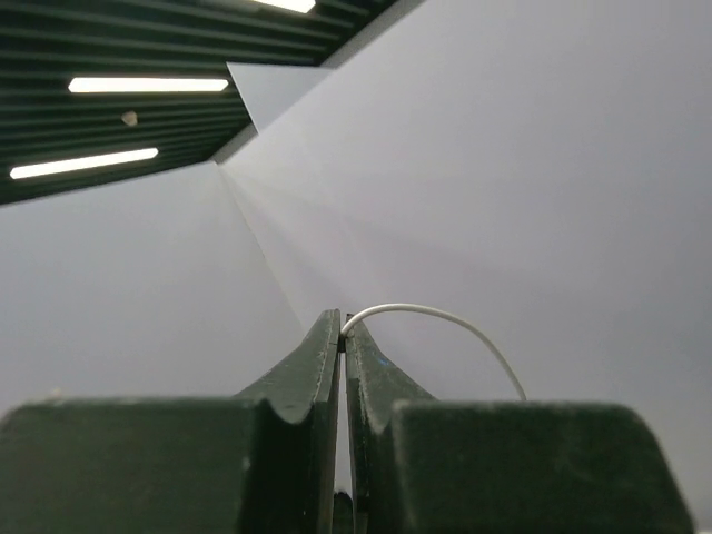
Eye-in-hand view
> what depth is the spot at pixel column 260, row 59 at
approx. 291.4 centimeters
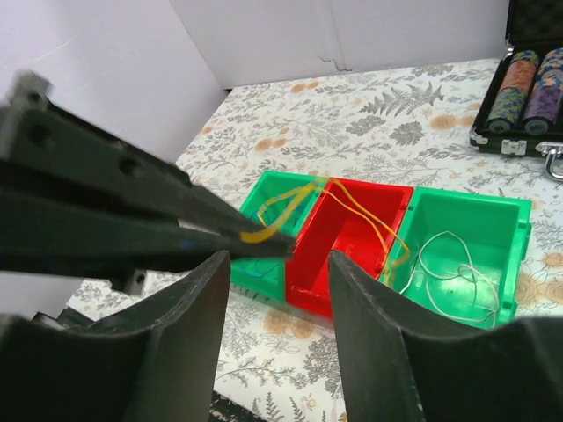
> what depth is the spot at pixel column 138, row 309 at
approx. 8.3 centimeters
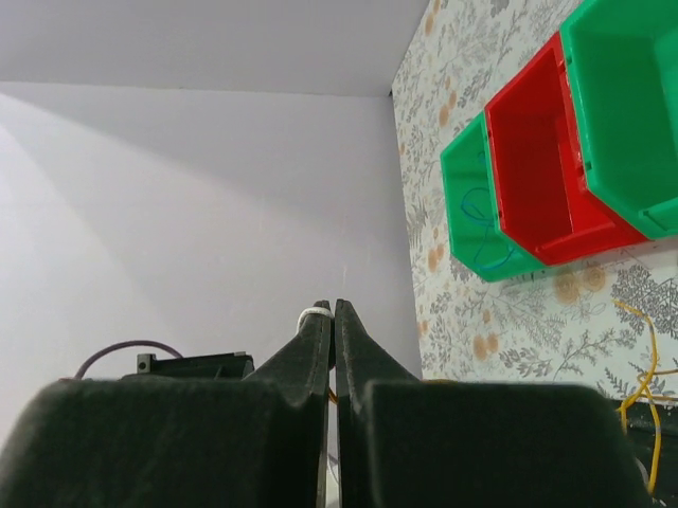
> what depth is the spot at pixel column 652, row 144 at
approx. 30.8 centimeters
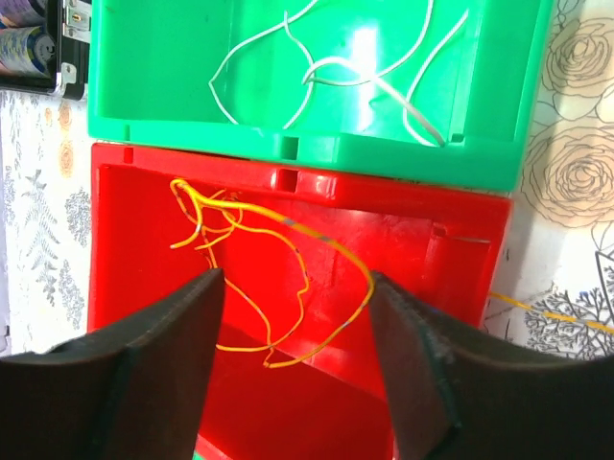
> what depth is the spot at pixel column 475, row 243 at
approx. 12.5 centimeters
